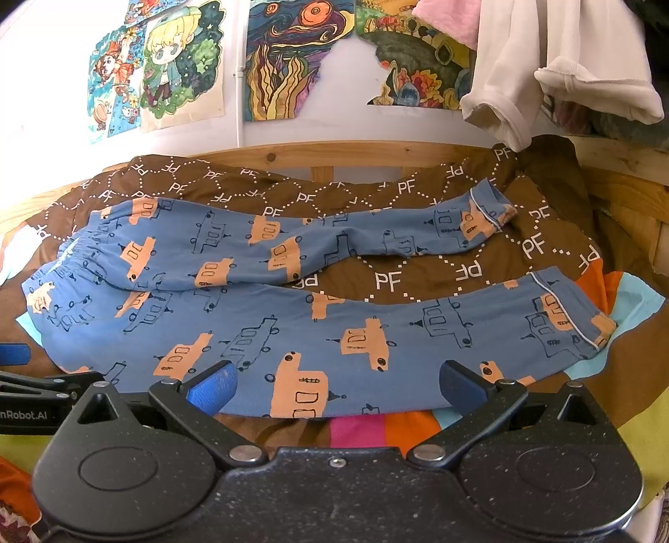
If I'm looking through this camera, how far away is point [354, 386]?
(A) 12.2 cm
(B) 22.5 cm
(B)
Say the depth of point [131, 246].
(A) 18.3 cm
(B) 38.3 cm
(B)
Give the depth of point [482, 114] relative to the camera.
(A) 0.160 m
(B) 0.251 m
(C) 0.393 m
(C)
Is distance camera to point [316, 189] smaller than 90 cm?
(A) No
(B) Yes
(B)
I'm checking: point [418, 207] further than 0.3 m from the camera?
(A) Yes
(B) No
(A)
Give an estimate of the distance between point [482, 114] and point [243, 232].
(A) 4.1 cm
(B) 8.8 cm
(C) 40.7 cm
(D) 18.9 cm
(C)
